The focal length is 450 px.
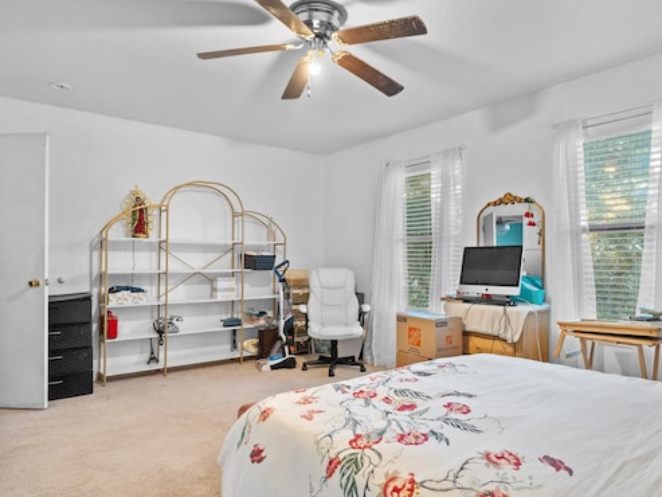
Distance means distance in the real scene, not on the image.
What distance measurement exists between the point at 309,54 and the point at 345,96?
138cm

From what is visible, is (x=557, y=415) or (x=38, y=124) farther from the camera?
(x=38, y=124)

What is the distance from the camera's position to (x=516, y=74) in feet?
11.4

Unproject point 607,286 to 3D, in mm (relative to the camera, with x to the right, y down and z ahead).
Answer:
(2099, 290, 3340)

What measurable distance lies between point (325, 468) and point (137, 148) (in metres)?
4.41

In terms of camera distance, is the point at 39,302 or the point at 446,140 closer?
the point at 39,302

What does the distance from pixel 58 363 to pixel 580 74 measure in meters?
4.88

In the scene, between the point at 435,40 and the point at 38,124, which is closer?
the point at 435,40

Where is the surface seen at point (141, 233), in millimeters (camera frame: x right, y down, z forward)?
(-1928, -155, 4710)

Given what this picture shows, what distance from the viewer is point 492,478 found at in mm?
1080

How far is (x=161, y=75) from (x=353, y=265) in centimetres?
308

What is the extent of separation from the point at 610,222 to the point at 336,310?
2.80m

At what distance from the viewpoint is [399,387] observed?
73.3 inches

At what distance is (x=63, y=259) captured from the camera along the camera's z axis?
14.5 feet

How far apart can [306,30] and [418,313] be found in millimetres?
2710

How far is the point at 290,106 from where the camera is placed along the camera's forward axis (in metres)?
4.30

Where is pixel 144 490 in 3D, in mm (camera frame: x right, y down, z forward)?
(-949, 1237, 2317)

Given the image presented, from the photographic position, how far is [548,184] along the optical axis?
147 inches

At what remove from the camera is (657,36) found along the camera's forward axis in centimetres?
287

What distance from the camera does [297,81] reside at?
284 cm

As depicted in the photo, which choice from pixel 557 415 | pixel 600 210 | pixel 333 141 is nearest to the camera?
pixel 557 415

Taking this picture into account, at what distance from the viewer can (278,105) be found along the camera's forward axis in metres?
4.25

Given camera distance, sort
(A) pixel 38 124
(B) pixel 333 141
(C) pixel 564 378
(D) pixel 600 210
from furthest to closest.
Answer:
(B) pixel 333 141 > (A) pixel 38 124 > (D) pixel 600 210 > (C) pixel 564 378
